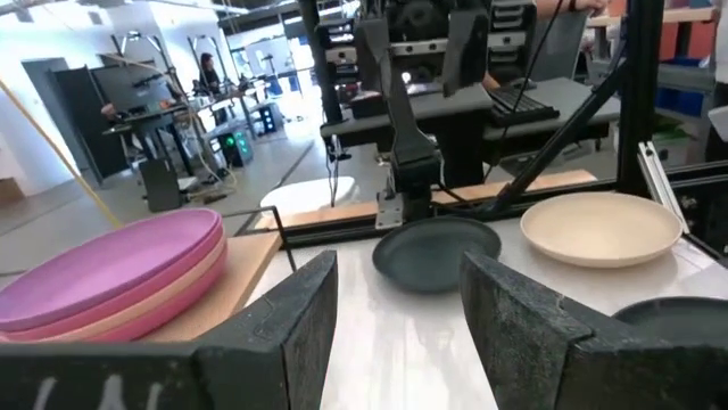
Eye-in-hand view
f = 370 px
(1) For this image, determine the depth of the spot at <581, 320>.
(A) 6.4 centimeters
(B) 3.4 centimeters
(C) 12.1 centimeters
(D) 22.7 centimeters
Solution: A
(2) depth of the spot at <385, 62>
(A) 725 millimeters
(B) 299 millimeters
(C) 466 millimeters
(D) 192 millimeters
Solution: B
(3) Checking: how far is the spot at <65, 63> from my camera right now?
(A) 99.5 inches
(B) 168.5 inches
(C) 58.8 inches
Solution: B
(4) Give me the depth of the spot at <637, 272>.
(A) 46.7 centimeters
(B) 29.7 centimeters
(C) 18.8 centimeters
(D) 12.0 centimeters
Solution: A
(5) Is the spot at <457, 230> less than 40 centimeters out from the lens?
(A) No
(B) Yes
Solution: A
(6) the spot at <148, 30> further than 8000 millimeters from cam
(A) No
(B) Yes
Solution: A
